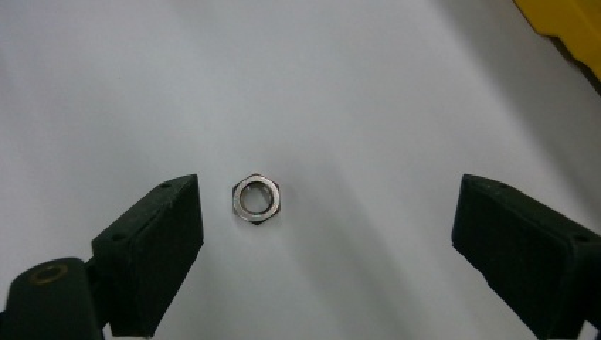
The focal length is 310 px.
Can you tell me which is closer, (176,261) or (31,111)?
(176,261)

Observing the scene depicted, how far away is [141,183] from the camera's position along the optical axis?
144mm

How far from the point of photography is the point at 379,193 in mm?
155

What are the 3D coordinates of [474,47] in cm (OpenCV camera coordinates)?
(10.2, -7.2, 17.9)

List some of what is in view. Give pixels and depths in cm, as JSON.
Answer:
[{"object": "steel hex nut", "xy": [257, 199], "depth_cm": 14.7}]

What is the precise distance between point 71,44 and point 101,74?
2.3 centimetres

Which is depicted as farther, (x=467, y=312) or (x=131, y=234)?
(x=467, y=312)

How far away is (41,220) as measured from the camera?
0.136 meters

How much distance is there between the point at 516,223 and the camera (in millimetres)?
72

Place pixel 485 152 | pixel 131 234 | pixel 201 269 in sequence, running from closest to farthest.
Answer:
pixel 131 234 → pixel 201 269 → pixel 485 152

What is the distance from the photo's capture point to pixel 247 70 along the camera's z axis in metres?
0.162

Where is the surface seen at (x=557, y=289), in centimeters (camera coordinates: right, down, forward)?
(5.2, 2.4, 6.2)

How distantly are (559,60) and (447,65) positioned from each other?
7.2cm

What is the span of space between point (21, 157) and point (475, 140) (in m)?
0.225

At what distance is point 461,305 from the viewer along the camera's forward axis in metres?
0.148

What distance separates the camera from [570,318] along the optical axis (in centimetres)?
6.2

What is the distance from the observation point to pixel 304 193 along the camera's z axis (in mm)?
151

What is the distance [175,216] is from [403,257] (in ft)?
0.367
